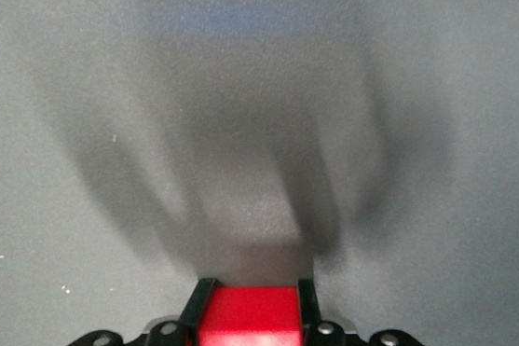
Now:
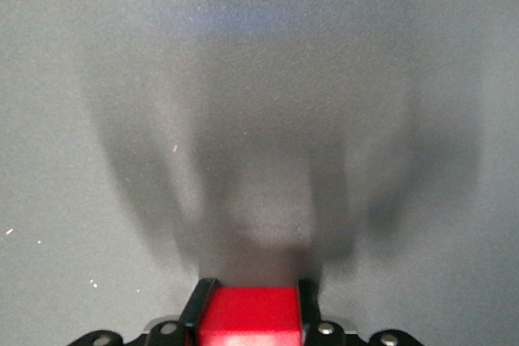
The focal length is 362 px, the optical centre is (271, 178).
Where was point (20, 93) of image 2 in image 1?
out of view
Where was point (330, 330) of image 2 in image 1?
on the gripper
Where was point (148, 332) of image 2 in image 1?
on the gripper
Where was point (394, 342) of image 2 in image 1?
on the gripper
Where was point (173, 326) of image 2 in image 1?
on the gripper
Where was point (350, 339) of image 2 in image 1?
on the gripper
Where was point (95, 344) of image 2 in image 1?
on the gripper
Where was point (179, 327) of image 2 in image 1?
on the gripper
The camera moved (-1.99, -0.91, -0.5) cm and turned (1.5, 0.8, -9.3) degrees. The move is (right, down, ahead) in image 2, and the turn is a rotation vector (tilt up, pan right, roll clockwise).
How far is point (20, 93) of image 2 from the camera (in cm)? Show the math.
In image 1: out of view, so can't triangulate
Depth by eye ≈ 12.9 cm
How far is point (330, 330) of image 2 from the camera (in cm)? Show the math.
In image 1: it moves with the camera, so can't triangulate
Depth by eye ≈ 11.5 cm
